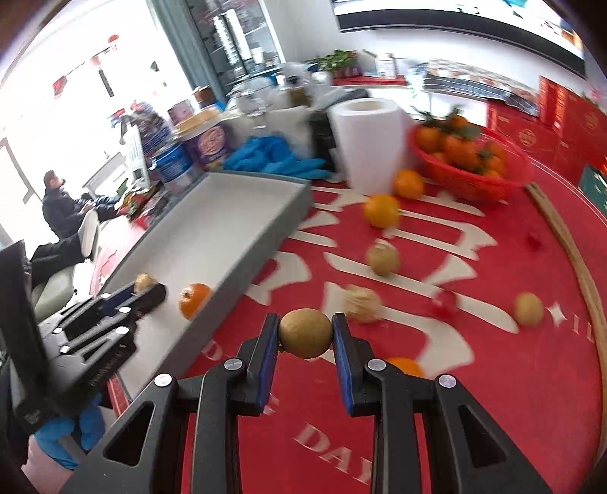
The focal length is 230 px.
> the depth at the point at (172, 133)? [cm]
Approximately 43.5 centimeters.
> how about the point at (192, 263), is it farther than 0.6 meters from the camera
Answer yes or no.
No.
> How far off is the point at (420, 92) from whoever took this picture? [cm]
Approximately 103.9 centimeters.
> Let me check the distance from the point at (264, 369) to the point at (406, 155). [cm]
Approximately 25.3 centimeters.
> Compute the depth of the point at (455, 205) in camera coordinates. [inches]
Approximately 8.5 inches.
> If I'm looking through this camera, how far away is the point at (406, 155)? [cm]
Approximately 22.8 centimeters.
